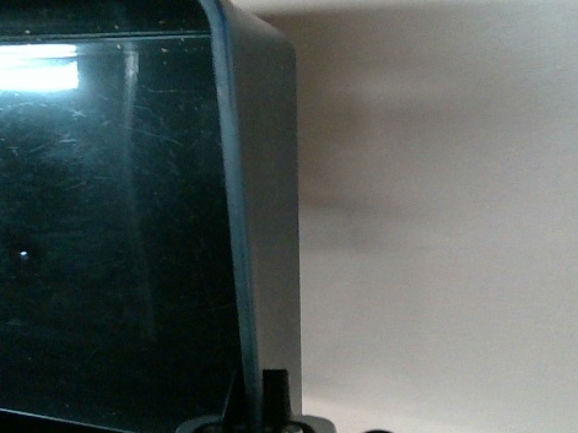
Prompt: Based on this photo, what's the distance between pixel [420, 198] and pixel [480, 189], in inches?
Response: It comes to 1.3 in.

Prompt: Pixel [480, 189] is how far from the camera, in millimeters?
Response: 253 mm from the camera.

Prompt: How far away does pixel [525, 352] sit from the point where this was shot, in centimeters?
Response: Its depth is about 28.5 cm.

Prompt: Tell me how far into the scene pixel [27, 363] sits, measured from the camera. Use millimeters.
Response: It's 264 mm away.

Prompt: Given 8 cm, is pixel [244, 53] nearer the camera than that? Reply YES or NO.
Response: NO

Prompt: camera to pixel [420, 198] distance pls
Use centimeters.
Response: I'd estimate 26.5 cm.

